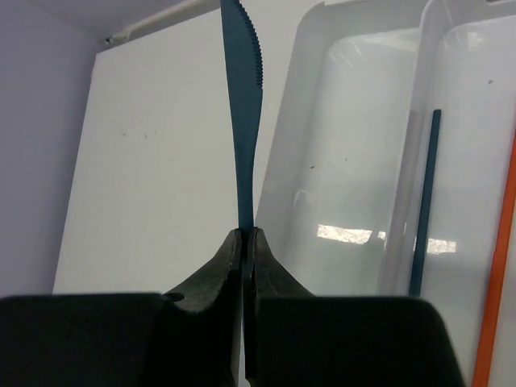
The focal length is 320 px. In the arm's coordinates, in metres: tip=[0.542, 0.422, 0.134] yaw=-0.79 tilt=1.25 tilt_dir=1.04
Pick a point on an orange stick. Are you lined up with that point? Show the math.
Orange stick: pixel (486, 342)
Spot straight below the gripper: (332, 252)
Offset right in the picture ≈ 0.079 m
Offset up in the picture ≈ -0.049 m
Picture right, in the arm's axes = (cos(yaw), sin(yaw)) = (cos(-0.79), sin(-0.79)) = (0.704, -0.710)
Picture up, in the arm's axes = (-sin(yaw), cos(yaw)) = (0.710, 0.704)
Move = offset right * picture right + offset up * picture up = 0.079 * (0.704, -0.710) + (-0.049) * (0.710, 0.704) = (0.021, -0.091) m
New position = tip + move = (0.542, 0.422) + (0.021, -0.091) = (0.563, 0.331) m
Distance to move = sqrt(0.021^2 + (-0.091)^2) = 0.093 m
Lined up (within 0.02 m)? 0.093 >= 0.02, so no
